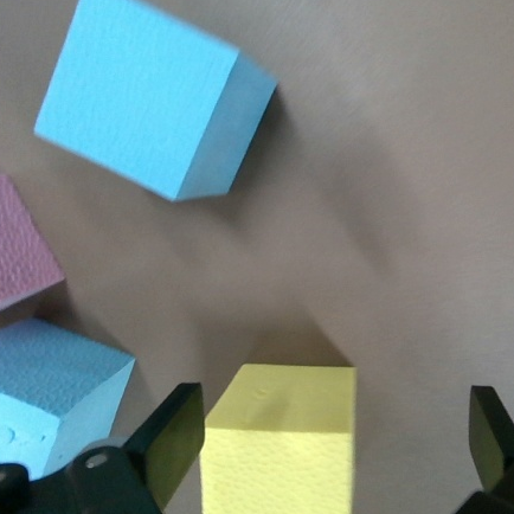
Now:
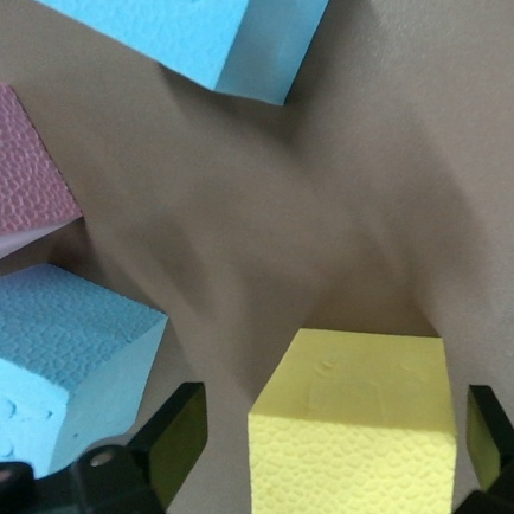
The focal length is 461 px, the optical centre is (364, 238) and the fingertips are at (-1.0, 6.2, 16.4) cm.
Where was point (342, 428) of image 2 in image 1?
[269, 434]
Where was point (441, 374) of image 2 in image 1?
[348, 394]
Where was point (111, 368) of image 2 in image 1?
[91, 401]
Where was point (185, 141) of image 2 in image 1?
[151, 220]
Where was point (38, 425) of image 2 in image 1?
[33, 447]
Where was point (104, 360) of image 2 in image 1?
[86, 394]
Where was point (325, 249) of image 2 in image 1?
[260, 302]
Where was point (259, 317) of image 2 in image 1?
[210, 357]
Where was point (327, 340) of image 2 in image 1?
[263, 372]
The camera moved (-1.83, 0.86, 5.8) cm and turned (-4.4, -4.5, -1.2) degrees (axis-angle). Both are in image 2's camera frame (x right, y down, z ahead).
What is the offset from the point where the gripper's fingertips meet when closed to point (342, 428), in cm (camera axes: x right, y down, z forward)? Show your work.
Match in image 1: (269, 434)
Lens distortion: small
Without the rotation = (269, 434) rotated by (4.4, 4.5, 1.2) degrees = (305, 390)
Disparity in y = 390 - 428 = -38 px
Pixels from centre = 390 - 238 = 152 px
Depth = (focal length · move down - pixels from centre · move ahead) / disparity = (461 · 0.86 - 152 · 5.8) / (-38) = (396.46 - 881.6) / (-38) = -485.14 / (-38) = 12.8 cm
Right of the camera = (x - centre x) · depth / focal length = (342 - 364) · 12.8 / 461 = -0.6 cm
Down from the camera = (y - centre y) · depth / focal length = (428 - 238) · 12.8 / 461 = 5.3 cm
From the fingertips = (right, down, depth) - fingertips = (-0.6, 5.3, 12.8) - (-1.0, 6.2, 16.4) = (0.4, -0.9, -3.6) cm
If I closed now, would that point be between the fingertips? maybe
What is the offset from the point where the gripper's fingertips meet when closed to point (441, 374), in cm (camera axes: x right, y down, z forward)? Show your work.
Match in image 1: (348, 394)
Lens distortion: small
Without the rotation = (348, 394) rotated by (4.4, 4.5, 1.2) degrees = (381, 355)
Disparity in x = 381 - 441 = -60 px
Pixels from centre = 381 - 364 = 17 px
Depth = (focal length · move right - pixels from centre · move ahead) / disparity = (461 · (-1.83) - 17 · 5.8) / (-60) = (-843.63 - 98.6) / (-60) = -942.23 / (-60) = 15.7 cm
Right of the camera = (x - centre x) · depth / focal length = (441 - 364) · 15.7 / 461 = 2.6 cm
Down from the camera = (y - centre y) · depth / focal length = (374 - 238) · 15.7 / 461 = 4.6 cm
From the fingertips = (right, down, depth) - fingertips = (2.6, 4.6, 15.7) - (-1.0, 6.2, 16.4) = (3.6, -1.6, -0.7) cm
If I closed now, would that point be between the fingertips? maybe
